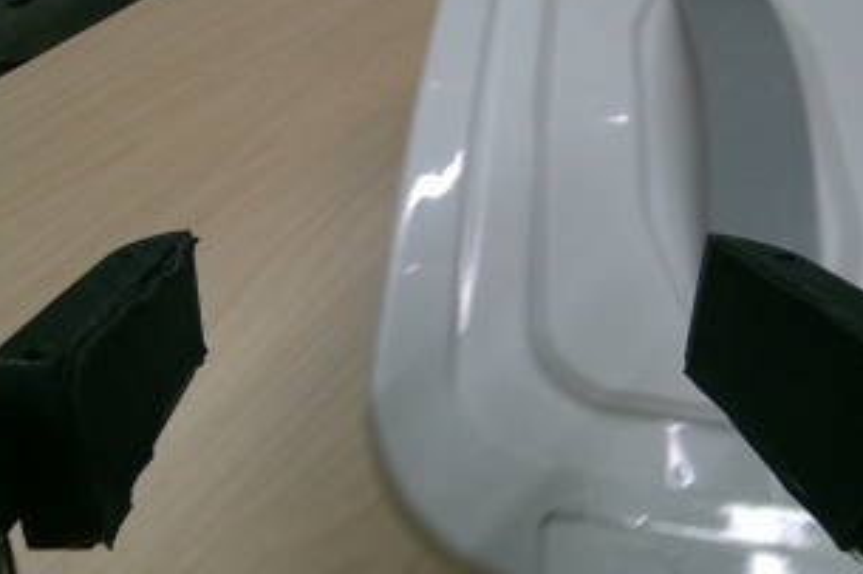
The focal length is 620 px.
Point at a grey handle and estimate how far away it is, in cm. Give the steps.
Location: (745, 120)
Opposite edges: (701, 123), (805, 110)
Size in the image = √((805 − 701)² + (123 − 110)²) = 105 px
True size ≈ 2.8 cm
Distance from the camera = focal length × true size ÷ size in the image = 620 × 2.8 ÷ 105 = 16.5 cm
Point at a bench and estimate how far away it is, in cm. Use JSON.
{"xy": [142, 151], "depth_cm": 35.0}
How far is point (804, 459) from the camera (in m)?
0.074
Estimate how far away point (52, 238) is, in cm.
32.1
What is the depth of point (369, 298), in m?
0.292
